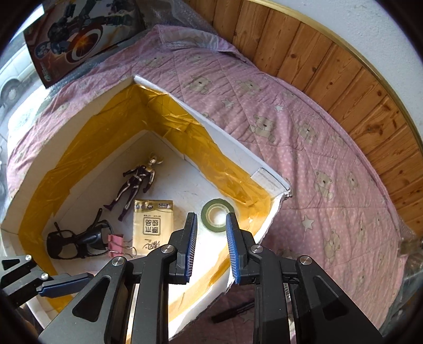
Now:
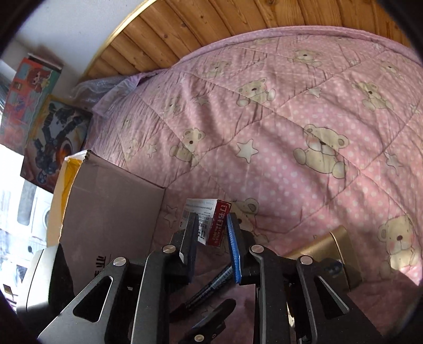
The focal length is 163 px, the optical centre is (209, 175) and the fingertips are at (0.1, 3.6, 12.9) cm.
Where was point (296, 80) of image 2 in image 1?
[342, 195]
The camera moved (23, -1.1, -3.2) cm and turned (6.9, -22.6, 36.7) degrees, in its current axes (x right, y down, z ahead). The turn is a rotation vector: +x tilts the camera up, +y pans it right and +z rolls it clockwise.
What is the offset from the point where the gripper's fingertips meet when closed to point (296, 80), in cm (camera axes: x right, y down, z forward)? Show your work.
Match in image 1: (342, 195)
Lens distortion: too large to triangulate
Estimated depth ≈ 17.8 cm
Right of the camera ≈ 12.3 cm
Down from the camera ≈ -13.5 cm
Offset = (right, down, depth) - fingertips = (12.3, -13.5, 17.8) - (0.1, 3.6, 12.9) = (12.2, -17.1, 4.9) cm
If I closed now, would that point be between the fingertips? no
